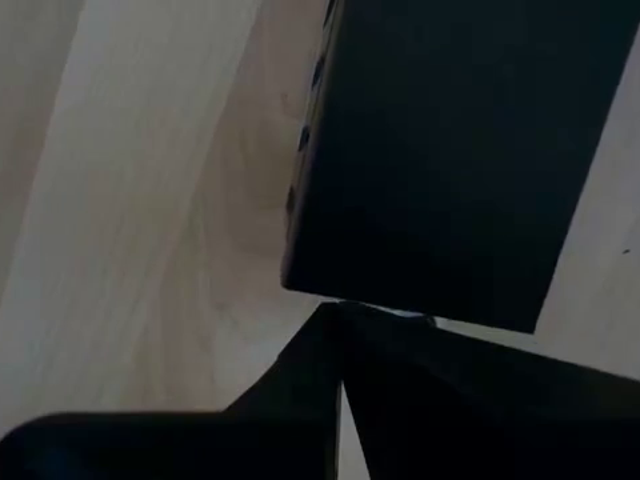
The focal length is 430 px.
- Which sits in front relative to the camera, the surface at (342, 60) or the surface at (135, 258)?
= surface at (342, 60)
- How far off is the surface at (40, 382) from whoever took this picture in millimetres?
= 131
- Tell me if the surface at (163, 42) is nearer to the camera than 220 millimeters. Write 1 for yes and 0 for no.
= 1
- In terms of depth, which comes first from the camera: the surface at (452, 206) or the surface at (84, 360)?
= surface at (452, 206)
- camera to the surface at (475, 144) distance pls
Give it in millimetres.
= 89
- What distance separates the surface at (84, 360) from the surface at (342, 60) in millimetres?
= 116
